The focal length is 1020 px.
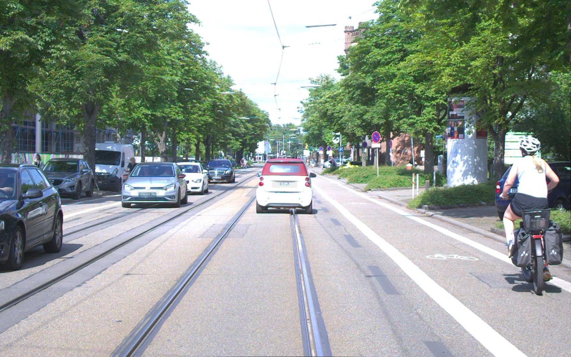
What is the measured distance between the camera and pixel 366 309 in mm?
10420

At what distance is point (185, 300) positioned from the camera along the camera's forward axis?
1102 centimetres

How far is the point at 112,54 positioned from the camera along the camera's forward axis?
43.5 m

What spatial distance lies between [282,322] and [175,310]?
1.36 meters

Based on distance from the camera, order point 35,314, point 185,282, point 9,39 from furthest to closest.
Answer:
point 9,39, point 185,282, point 35,314

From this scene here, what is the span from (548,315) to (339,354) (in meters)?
3.27

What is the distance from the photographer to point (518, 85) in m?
33.0

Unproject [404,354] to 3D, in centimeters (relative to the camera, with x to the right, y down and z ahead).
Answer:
(96, 142, 810)

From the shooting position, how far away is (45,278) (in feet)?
41.8

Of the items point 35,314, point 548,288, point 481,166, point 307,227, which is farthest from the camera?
point 481,166

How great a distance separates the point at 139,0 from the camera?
45.0 metres

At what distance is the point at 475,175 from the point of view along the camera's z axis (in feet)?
127

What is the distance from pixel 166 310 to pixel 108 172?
40.9m

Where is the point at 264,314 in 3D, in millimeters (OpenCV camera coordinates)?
(-184, 1357, 9962)

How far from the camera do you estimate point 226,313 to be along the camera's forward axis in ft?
32.7

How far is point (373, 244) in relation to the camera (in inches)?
719

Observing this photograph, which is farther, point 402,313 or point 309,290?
point 309,290

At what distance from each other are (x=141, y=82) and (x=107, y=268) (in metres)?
37.4

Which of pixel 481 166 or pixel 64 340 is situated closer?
pixel 64 340

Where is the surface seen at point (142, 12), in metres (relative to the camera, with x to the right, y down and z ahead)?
(-6.03, -6.89, 43.48)

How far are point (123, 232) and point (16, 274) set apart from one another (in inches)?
289

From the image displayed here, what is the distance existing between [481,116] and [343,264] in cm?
2499

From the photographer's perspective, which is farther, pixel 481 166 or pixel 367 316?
pixel 481 166
